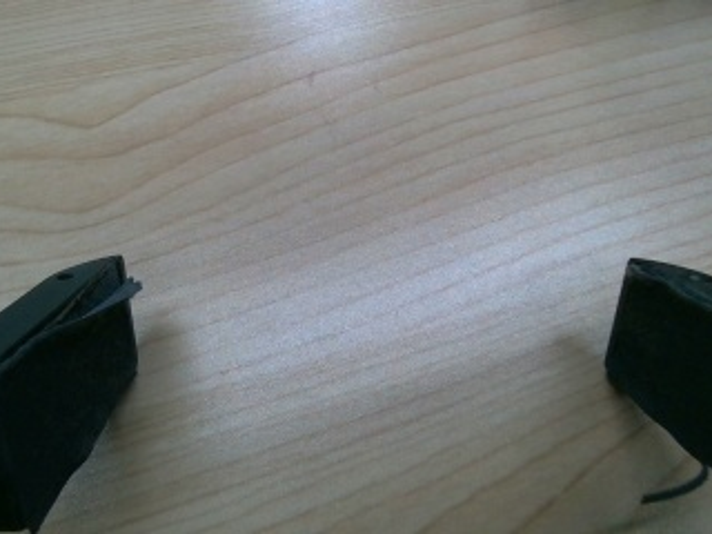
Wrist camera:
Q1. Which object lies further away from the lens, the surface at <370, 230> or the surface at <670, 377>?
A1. surface at <370, 230>

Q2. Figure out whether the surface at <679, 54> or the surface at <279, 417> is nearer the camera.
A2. surface at <279, 417>

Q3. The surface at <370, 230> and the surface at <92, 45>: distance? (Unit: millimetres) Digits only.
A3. 97

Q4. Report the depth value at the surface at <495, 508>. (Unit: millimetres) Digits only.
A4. 88

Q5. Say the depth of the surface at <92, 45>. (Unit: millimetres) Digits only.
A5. 131

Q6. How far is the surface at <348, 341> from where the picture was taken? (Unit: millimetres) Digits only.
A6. 99

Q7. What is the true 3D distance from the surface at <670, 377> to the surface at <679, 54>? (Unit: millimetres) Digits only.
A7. 106

